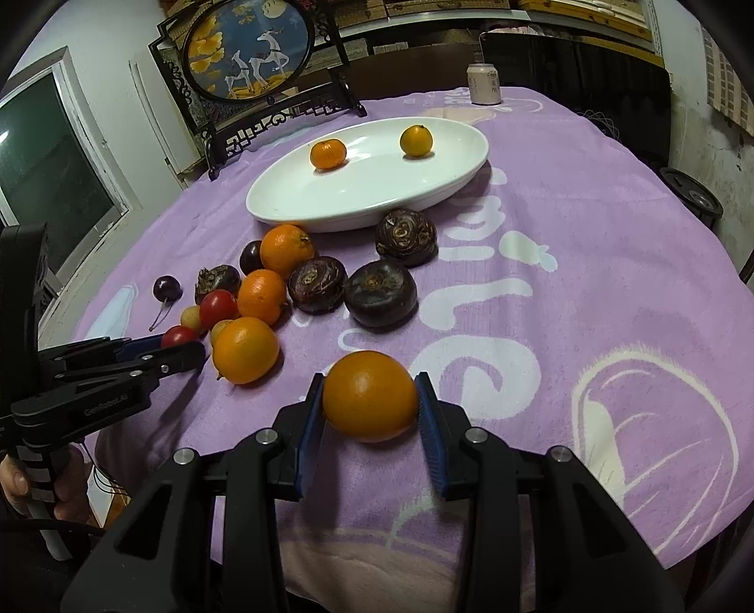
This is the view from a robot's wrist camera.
> Before the grasp: does the round orange kumquat fit within a 2 centimeters grip aperture? Write 1 for yes and 0 for no.
0
> Find the distance between the round orange kumquat and the camera.
Somewhere near 9.9 centimeters.
